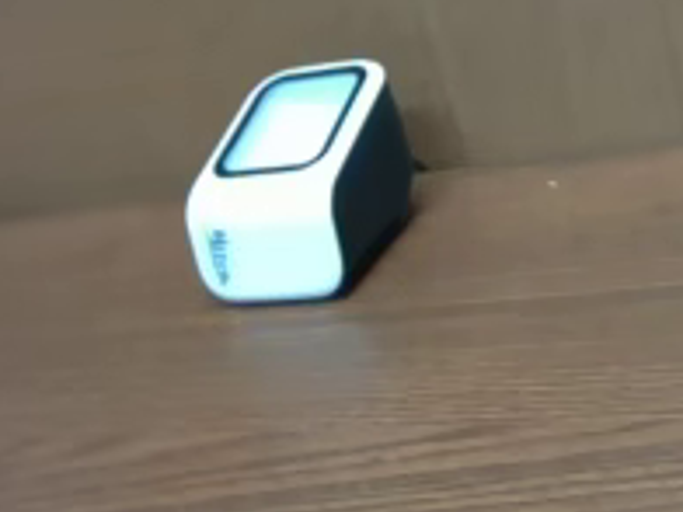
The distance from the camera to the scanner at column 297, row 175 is 59.7 centimeters.
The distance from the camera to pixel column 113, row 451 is 54.2 centimeters.
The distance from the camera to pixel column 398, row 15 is 67.6 centimeters.
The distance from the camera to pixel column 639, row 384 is 44.0 centimeters.
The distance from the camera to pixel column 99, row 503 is 50.7 centimeters.
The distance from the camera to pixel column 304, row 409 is 51.7 centimeters.
